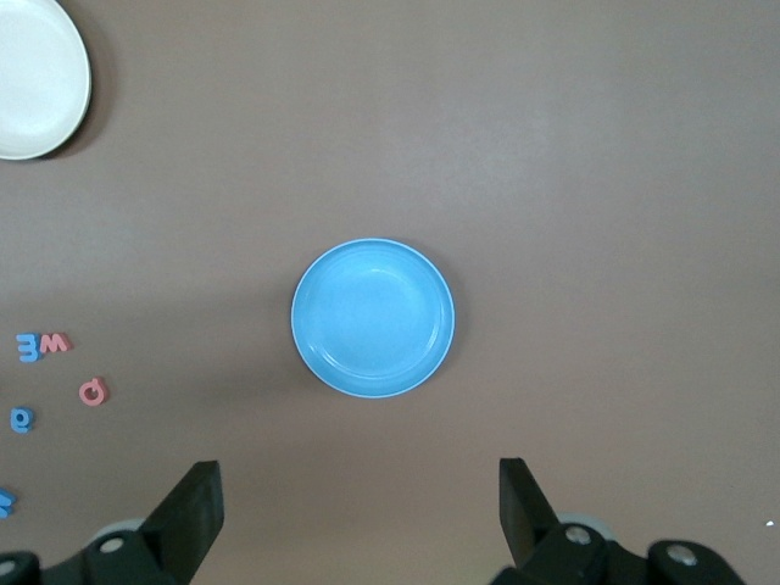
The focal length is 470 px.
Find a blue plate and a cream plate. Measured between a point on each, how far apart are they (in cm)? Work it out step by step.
Blue plate: at (373, 317), depth ≈ 59.1 cm
Cream plate: at (32, 73), depth ≈ 55.0 cm
Offset in the image plane ≈ 49.3 cm
Depth offset = 59.1 - 55.0 = 4.1 cm
Distance = √(offset in the image plane² + depth offset²) = √(49.3² + 4.1²) = 49.5 cm
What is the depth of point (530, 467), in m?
0.623
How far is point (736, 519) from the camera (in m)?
0.627
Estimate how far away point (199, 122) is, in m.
0.563
